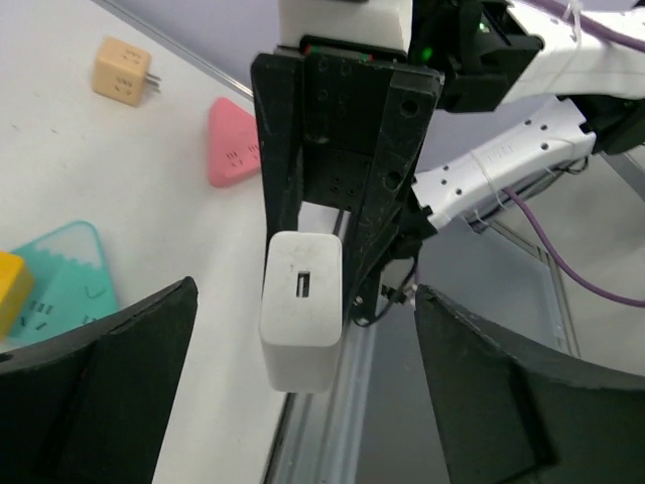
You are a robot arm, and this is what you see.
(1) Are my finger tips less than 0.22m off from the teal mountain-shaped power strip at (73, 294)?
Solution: no
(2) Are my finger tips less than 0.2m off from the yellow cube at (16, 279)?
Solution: no
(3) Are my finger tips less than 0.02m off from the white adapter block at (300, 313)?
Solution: yes
